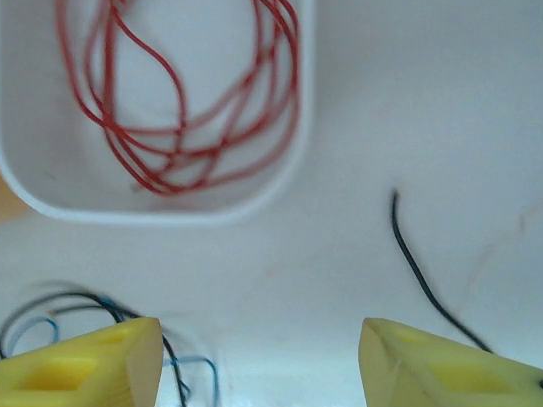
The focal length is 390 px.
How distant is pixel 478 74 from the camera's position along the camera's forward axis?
0.212 meters

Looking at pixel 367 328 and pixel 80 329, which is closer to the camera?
pixel 367 328

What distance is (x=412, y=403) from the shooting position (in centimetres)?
6.6

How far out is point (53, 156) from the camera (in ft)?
0.718

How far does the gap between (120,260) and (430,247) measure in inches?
7.41

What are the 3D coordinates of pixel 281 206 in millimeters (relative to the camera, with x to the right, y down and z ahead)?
(6, 2, 232)

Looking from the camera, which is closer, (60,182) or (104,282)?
(60,182)

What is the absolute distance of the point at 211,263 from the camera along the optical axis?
0.240m

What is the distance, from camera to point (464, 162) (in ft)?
0.704

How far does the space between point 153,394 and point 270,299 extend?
0.150m

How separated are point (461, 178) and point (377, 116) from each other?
0.056m

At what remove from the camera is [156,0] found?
23.7 cm

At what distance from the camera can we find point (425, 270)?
0.721 feet

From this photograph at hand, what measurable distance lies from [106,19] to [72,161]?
3.62 inches

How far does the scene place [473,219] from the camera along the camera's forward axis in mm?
215

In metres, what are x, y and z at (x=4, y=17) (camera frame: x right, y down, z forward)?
(-0.135, -0.094, 0.191)

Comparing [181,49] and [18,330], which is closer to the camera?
[181,49]

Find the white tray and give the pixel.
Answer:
[139,211]
